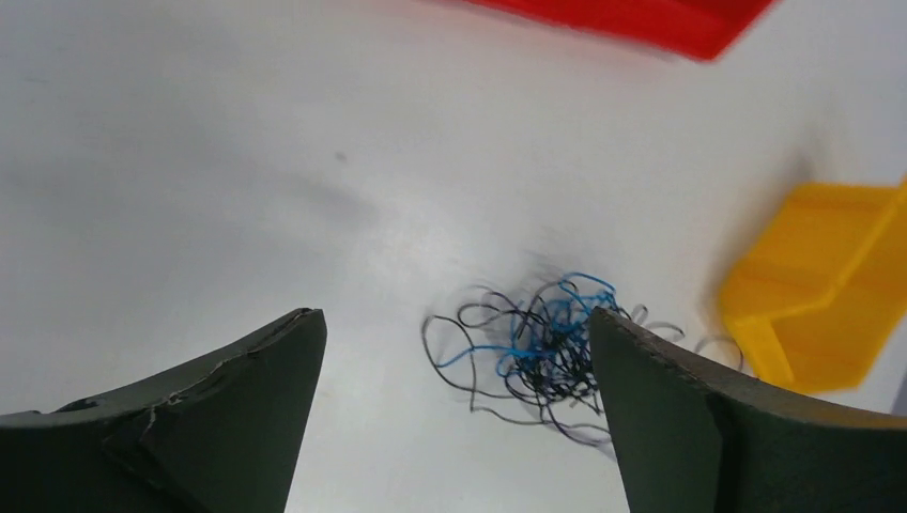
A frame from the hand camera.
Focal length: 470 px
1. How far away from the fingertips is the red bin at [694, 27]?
I'd put it at 24.2 cm.
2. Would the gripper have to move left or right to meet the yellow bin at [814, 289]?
The yellow bin at [814, 289]? right.
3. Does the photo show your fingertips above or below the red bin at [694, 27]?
In the photo, the fingertips are below the red bin at [694, 27].
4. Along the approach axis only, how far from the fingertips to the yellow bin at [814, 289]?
Something like 12.4 cm.
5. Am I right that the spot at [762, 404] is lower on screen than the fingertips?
Yes.
